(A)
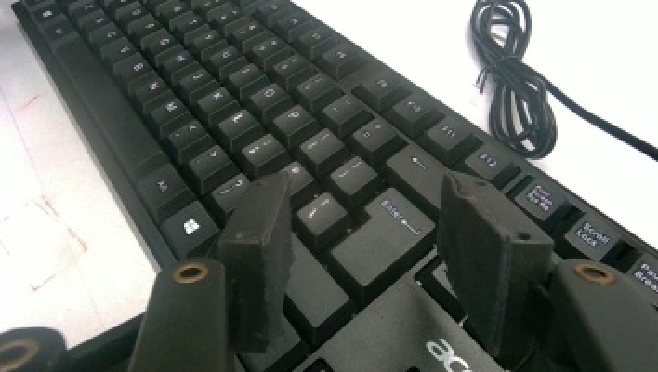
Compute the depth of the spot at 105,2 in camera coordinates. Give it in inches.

9.3 inches

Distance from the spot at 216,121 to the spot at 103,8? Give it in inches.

5.3 inches

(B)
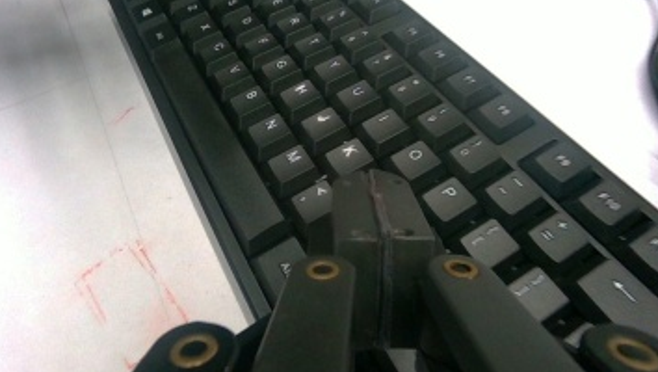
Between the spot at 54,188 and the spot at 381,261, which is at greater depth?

the spot at 54,188

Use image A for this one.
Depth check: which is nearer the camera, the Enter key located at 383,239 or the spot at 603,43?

the Enter key located at 383,239

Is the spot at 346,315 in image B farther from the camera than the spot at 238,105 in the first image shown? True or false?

false

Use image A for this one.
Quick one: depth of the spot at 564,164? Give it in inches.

6.8 inches

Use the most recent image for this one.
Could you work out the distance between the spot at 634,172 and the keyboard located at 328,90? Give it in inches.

5.0 inches

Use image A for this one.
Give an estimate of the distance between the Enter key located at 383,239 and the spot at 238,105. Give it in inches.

3.5 inches

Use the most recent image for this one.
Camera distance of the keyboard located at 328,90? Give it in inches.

6.6 inches

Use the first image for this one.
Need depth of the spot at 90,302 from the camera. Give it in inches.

5.9 inches

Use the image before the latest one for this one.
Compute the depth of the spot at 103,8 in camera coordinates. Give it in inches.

9.5 inches

